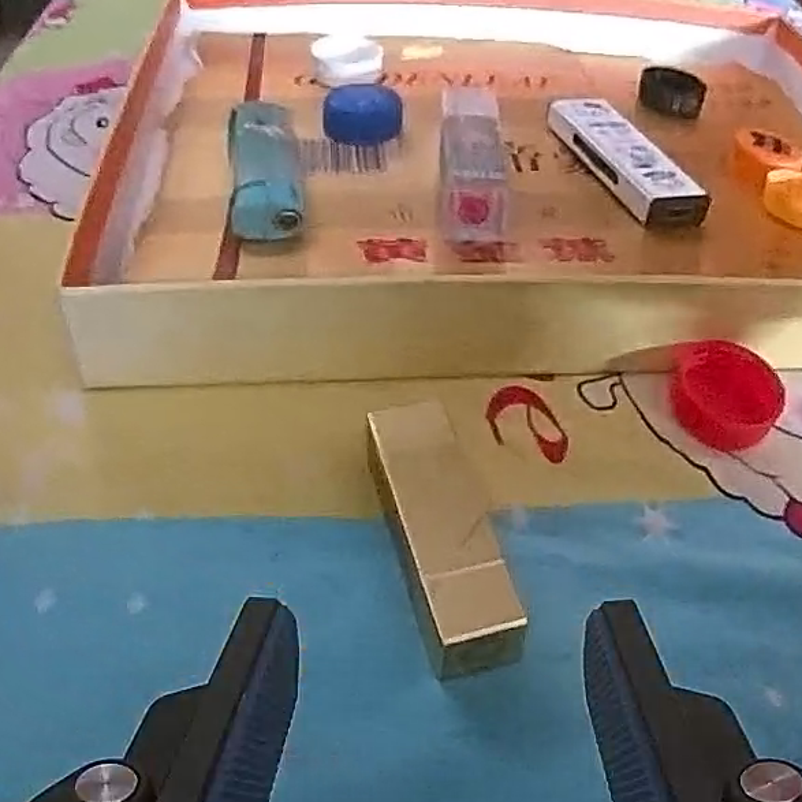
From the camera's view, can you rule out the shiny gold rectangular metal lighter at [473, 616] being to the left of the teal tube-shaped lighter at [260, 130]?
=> Yes
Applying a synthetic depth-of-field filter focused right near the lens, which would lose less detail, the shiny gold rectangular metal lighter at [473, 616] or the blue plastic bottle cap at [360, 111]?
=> The shiny gold rectangular metal lighter
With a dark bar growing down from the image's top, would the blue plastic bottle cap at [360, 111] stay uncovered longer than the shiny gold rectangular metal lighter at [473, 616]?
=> No
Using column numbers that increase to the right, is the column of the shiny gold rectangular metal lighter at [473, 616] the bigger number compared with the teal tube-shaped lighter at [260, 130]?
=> Yes
